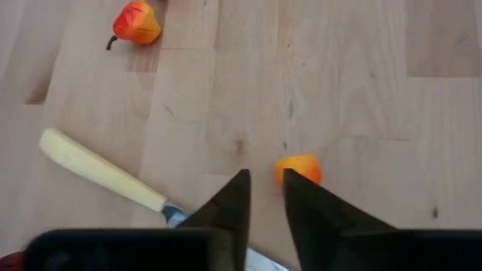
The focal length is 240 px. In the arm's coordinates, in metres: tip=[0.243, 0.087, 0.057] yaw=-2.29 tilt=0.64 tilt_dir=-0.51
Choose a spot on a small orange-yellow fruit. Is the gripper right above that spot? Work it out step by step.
Small orange-yellow fruit: at (303, 162)
Where the gripper would land: (270, 186)
Error right in the picture ~ 0.021 m
Error up in the picture ~ 0.014 m
Picture right, in the arm's axes = (cos(yaw), sin(yaw)) = (cos(-2.29), sin(-2.29)) = (-0.659, -0.752)
Picture up, in the arm's axes = (-sin(yaw), cos(yaw)) = (0.752, -0.659)
Move = error right * picture right + error up * picture up = 0.021 * (-0.659, -0.752) + 0.014 * (0.752, -0.659) = (-0.003, -0.025) m
Target = tip + move = (0.243, 0.087) + (-0.003, -0.025) = (0.240, 0.062) m
Length of the move = sqrt((-0.003)**2 + (-0.025)**2) = 0.025 m
Lined up (within 0.02 m)? 0.025 >= 0.02, so no
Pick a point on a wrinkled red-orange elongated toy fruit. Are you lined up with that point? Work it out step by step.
Wrinkled red-orange elongated toy fruit: at (136, 26)
Where the gripper would land: (270, 186)
Error right in the picture ~ -0.095 m
Error up in the picture ~ 0.116 m
Picture right, in the arm's axes = (cos(yaw), sin(yaw)) = (cos(-2.29), sin(-2.29)) = (-0.659, -0.752)
Picture up, in the arm's axes = (-sin(yaw), cos(yaw)) = (0.752, -0.659)
Move = error right * picture right + error up * picture up = -0.095 * (-0.659, -0.752) + 0.116 * (0.752, -0.659) = (0.150, -0.005) m
Target = tip + move = (0.243, 0.087) + (0.150, -0.005) = (0.393, 0.082) m
Length of the move = sqrt(0.150**2 + (-0.005)**2) = 0.150 m
Lined up (within 0.02 m)? 0.150 >= 0.02, so no
